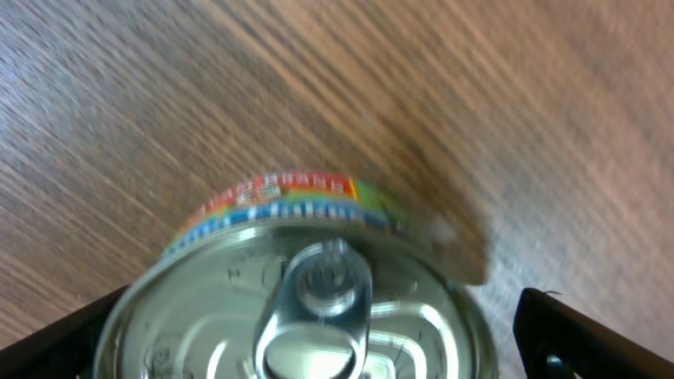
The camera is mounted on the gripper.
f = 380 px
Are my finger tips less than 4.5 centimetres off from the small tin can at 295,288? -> yep
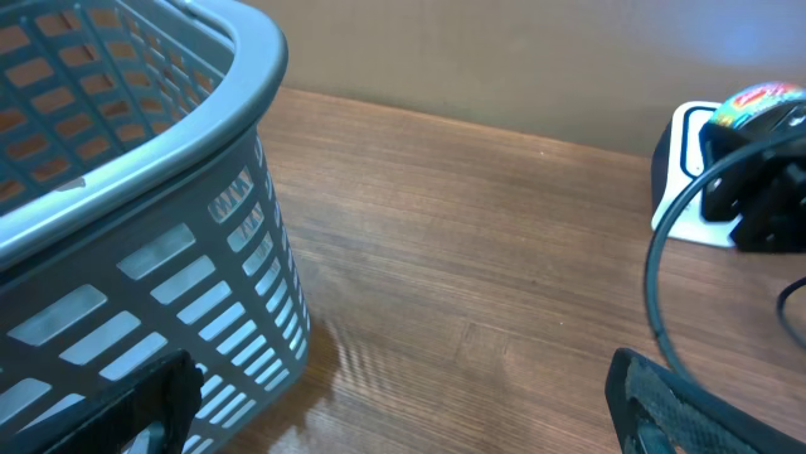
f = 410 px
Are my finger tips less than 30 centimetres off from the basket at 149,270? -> yep
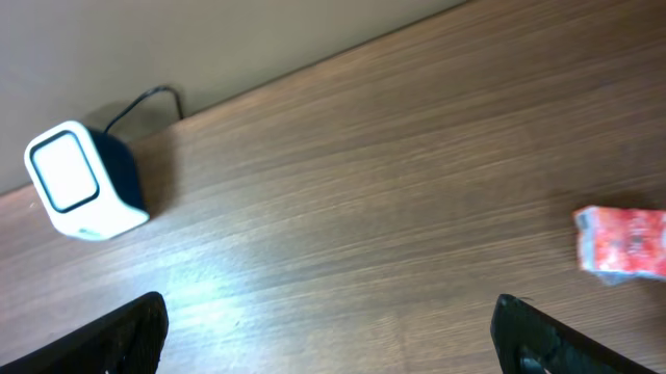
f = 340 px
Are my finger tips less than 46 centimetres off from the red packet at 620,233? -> yep
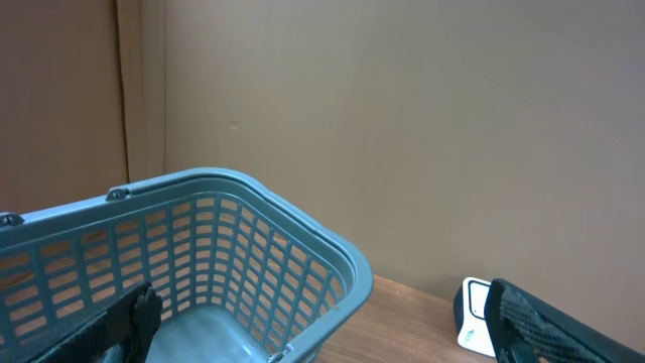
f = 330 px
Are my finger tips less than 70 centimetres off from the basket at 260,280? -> yep
